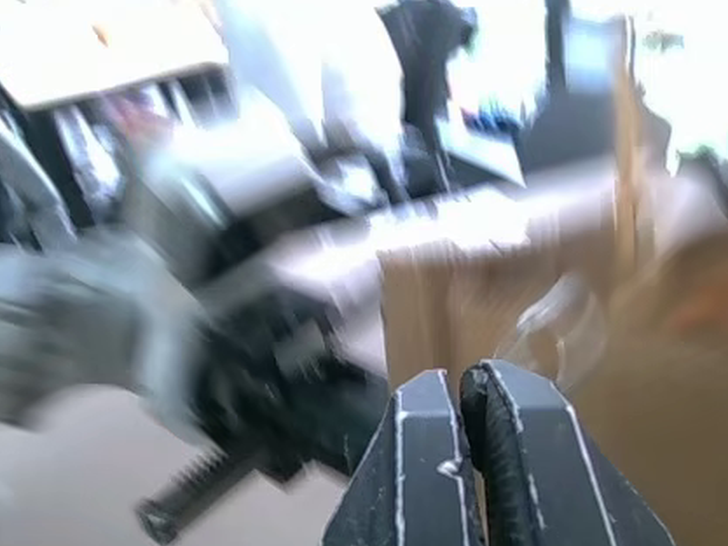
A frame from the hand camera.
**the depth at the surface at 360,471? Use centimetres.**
7.3

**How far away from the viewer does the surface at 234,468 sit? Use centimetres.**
23.4

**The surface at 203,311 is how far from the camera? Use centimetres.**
21.9

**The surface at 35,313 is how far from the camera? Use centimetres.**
25.8

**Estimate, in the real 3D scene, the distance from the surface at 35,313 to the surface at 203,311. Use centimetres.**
8.1

